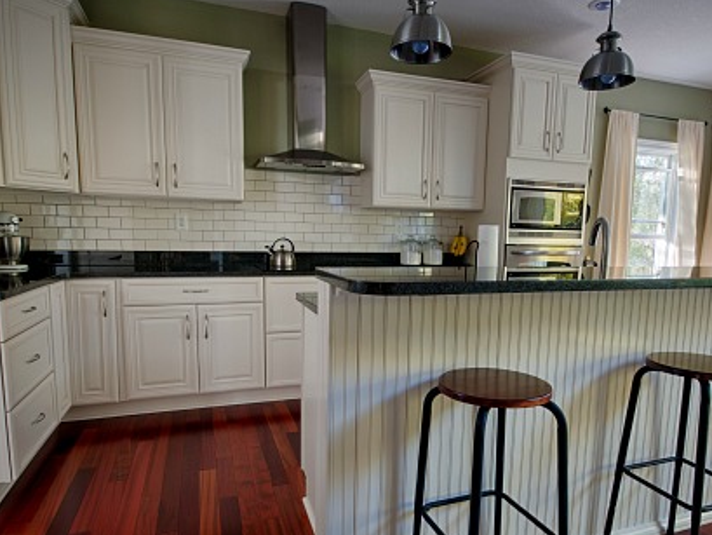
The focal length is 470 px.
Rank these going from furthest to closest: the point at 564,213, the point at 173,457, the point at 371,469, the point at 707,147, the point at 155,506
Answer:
the point at 707,147 → the point at 564,213 → the point at 173,457 → the point at 155,506 → the point at 371,469

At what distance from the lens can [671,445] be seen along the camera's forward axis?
184cm

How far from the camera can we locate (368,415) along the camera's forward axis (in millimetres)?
1439

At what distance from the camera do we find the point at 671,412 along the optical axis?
1841 millimetres

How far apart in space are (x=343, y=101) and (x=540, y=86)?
5.02 ft

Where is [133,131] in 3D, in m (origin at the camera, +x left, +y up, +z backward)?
(1.43, 0.86, -3.11)

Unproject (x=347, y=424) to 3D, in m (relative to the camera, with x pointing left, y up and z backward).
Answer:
(0.03, -0.48, -1.42)

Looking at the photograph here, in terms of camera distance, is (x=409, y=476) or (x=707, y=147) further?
(x=707, y=147)

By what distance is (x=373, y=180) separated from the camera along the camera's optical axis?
3.63 meters

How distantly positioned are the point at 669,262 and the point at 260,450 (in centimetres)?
476

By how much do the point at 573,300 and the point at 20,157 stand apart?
2.97 metres

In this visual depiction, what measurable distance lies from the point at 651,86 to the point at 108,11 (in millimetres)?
4937

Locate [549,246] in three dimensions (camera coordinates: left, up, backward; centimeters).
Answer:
(-158, 16, -379)

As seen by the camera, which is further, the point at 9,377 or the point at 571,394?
the point at 9,377

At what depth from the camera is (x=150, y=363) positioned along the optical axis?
120 inches

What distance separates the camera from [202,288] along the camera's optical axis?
3.12 metres

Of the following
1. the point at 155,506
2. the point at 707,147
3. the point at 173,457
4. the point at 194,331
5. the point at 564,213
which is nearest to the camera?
the point at 155,506

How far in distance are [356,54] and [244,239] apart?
1.74 metres

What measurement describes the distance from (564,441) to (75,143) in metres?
3.14

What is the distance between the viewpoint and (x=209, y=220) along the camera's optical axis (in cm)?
357

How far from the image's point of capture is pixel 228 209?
142 inches

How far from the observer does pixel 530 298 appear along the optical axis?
158 cm

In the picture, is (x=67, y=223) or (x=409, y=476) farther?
(x=67, y=223)
